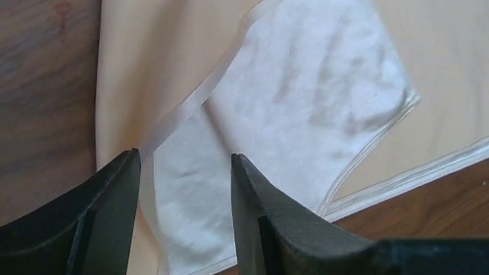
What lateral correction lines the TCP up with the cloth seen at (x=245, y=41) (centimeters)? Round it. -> 4 centimeters right
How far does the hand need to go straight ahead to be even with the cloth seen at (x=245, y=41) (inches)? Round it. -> 4 inches
